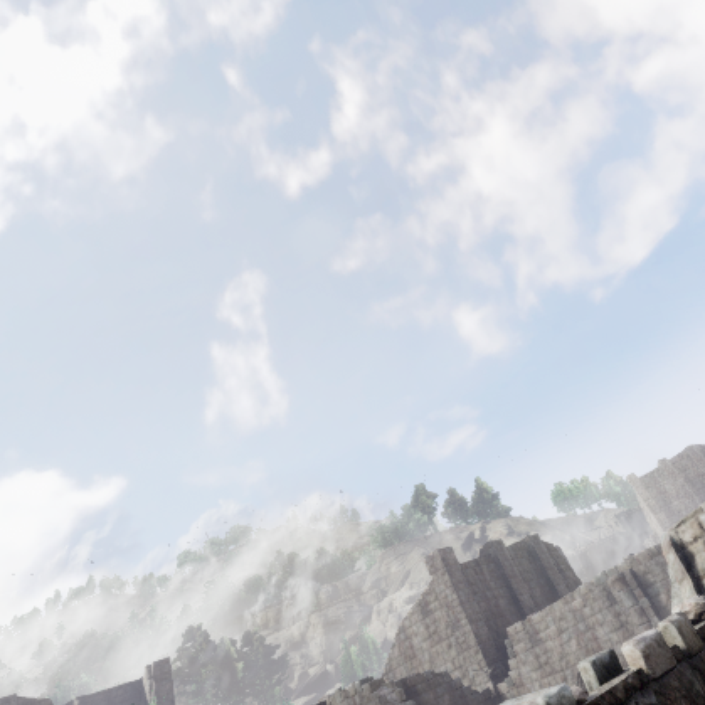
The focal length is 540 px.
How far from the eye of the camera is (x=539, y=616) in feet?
90.2

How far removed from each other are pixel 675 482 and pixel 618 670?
83.3 m

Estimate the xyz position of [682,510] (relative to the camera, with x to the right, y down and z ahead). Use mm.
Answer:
(45835, 21496, 75358)

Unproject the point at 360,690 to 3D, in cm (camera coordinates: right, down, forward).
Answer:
(48, 1300, 2292)

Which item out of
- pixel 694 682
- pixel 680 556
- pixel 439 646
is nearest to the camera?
pixel 694 682

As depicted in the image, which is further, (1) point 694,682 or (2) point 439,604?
(2) point 439,604

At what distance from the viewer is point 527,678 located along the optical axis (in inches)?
1099

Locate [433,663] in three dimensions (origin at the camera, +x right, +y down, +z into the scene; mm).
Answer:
(4785, 17377, 32857)

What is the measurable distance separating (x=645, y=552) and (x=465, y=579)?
11.7m

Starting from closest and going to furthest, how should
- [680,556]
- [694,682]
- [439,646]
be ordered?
[694,682], [680,556], [439,646]

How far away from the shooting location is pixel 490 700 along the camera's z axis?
2901 cm

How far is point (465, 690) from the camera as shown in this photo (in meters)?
28.6

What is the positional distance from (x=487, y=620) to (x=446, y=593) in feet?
9.09

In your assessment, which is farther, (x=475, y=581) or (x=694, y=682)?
(x=475, y=581)

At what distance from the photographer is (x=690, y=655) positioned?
21.8ft

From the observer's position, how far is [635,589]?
23.8m

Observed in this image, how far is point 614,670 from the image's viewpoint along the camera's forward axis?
21.4 feet

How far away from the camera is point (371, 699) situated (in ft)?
73.9

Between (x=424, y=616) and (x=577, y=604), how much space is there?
10411mm

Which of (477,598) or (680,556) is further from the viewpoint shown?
(477,598)

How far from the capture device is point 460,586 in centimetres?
3218

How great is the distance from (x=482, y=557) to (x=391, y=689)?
14.6 meters

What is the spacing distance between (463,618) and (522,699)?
28530 mm
